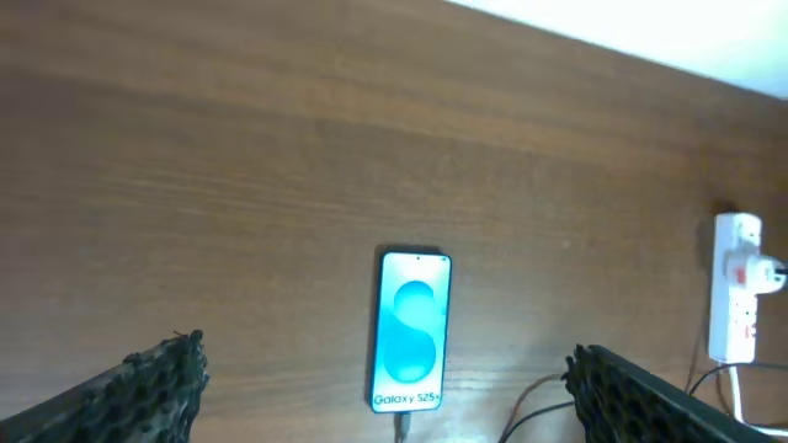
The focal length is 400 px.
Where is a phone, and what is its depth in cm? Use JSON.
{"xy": [409, 362], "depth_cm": 39.6}
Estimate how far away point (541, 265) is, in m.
0.460
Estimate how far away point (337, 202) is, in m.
0.384
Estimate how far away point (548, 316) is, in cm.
46.2
